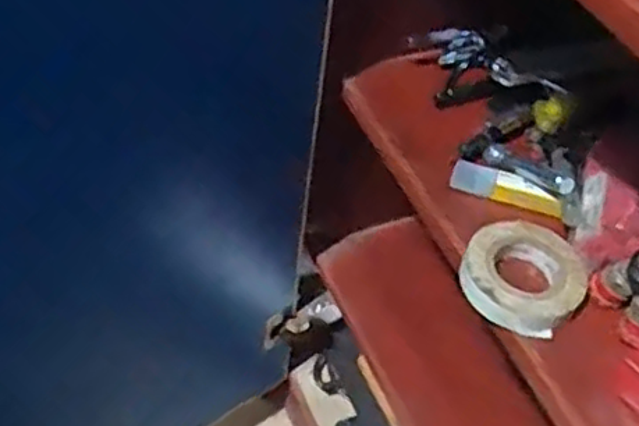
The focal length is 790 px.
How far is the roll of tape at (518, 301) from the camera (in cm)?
53.6
